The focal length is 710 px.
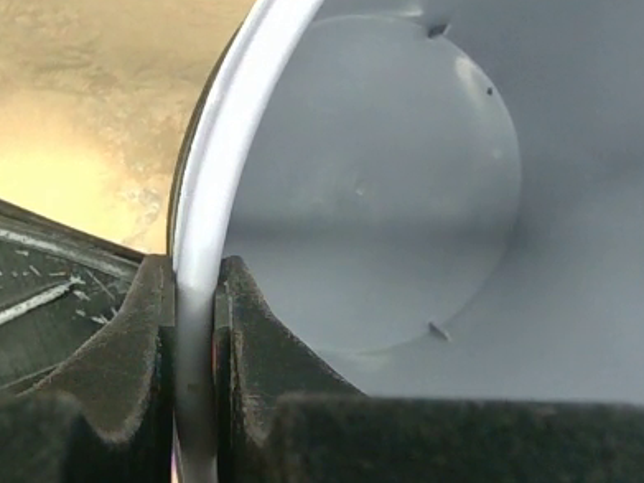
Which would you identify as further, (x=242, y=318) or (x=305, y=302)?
(x=305, y=302)

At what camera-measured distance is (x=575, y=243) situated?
0.236 metres

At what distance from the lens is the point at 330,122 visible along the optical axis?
0.208 metres

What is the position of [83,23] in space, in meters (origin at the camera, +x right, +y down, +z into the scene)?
(-0.171, -0.156, 0.483)

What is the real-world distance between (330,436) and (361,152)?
18.6cm

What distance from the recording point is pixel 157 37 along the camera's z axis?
501 millimetres

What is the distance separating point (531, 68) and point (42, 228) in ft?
0.490

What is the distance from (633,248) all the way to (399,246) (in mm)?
68

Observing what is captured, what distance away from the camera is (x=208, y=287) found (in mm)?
120

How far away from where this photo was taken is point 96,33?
48.7 cm

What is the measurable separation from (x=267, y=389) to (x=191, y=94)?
45.8 cm

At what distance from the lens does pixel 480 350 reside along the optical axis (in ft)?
0.784

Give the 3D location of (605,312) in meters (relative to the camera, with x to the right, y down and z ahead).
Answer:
(0.083, 0.021, 0.230)

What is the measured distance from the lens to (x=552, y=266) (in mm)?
239

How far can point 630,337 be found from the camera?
0.226 m

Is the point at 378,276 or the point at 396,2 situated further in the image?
the point at 378,276

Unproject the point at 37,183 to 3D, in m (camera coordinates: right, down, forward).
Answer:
(-0.203, -0.041, 0.481)

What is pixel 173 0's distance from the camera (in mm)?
503

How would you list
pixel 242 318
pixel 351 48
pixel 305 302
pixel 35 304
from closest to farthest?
1. pixel 242 318
2. pixel 35 304
3. pixel 351 48
4. pixel 305 302

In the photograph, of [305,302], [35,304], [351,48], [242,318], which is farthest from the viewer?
[305,302]

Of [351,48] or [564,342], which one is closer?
[351,48]

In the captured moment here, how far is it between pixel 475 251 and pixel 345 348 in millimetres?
53
